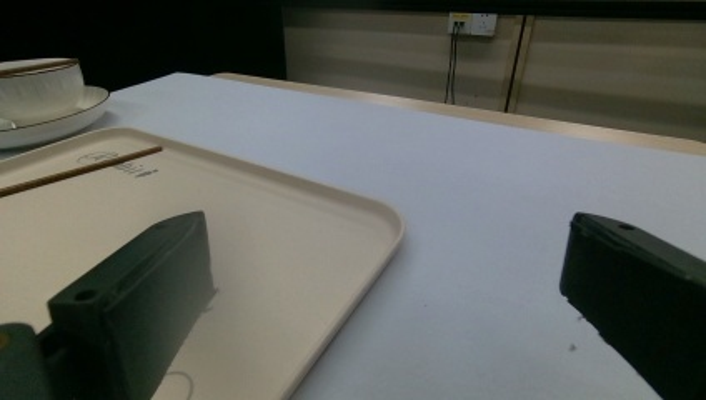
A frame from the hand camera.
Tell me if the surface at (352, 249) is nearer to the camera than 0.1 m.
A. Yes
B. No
B
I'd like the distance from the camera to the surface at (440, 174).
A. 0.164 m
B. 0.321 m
B
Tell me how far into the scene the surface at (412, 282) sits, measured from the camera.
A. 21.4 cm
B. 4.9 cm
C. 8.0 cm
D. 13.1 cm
A
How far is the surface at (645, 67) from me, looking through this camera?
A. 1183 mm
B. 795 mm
A
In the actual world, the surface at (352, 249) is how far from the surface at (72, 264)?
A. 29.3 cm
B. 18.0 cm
B
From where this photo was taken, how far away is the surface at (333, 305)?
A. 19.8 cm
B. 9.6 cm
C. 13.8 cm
A
